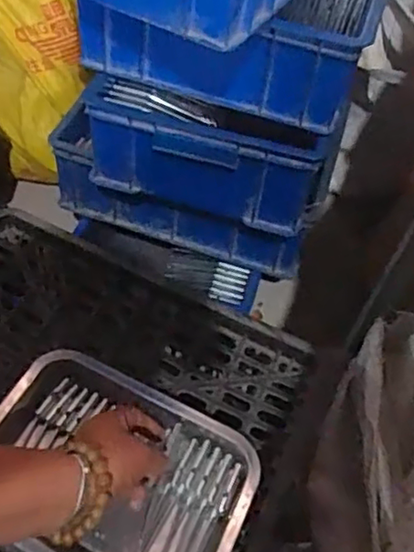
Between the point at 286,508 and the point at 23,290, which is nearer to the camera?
the point at 23,290

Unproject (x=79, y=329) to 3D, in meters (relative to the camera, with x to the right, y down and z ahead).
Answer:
(-0.154, 0.061, 0.750)

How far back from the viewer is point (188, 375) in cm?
74.2

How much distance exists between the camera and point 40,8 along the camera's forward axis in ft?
3.09

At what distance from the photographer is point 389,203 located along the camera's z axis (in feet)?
3.76

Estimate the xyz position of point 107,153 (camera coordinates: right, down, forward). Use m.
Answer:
(-0.131, -0.162, 0.797)

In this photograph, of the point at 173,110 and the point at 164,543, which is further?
the point at 173,110

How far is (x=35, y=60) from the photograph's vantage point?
98.3 cm

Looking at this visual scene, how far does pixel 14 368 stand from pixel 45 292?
103mm

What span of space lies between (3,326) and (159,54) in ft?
1.23

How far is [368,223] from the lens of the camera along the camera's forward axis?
3.841ft

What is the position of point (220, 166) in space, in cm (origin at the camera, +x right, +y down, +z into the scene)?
(1.6, -13.4, 74.4)

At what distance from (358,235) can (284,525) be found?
0.53 m

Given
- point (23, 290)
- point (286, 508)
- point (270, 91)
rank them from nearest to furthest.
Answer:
point (270, 91) < point (23, 290) < point (286, 508)

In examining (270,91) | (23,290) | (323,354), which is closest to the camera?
(270,91)

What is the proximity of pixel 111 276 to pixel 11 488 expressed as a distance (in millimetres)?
371

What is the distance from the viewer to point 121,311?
30.02 inches

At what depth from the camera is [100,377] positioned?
2.281 ft

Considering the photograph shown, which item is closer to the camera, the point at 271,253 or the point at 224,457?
the point at 224,457

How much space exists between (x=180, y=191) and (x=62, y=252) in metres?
0.17

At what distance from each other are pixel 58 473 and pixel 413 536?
0.27 metres

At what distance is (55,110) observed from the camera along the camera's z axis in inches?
41.52

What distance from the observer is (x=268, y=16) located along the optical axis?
605mm
